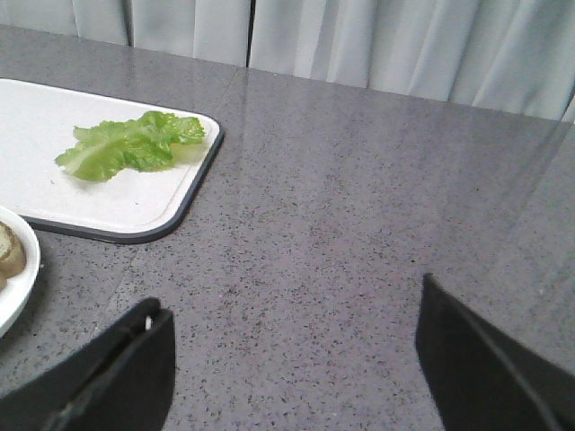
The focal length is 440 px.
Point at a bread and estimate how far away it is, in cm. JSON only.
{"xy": [14, 258], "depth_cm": 31.4}
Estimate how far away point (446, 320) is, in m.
0.096
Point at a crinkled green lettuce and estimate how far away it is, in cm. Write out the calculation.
Location: (110, 147)
Edges: (55, 160), (204, 131)
Span in the image = √((204 − 55)² + (160 − 131)²) = 152 px
Physical span ≈ 14.8 cm
Depth = focal length × physical span ÷ span in the image = 440 × 14.8 ÷ 152 = 42.8 cm
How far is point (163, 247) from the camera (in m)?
0.370
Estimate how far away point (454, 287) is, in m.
0.379
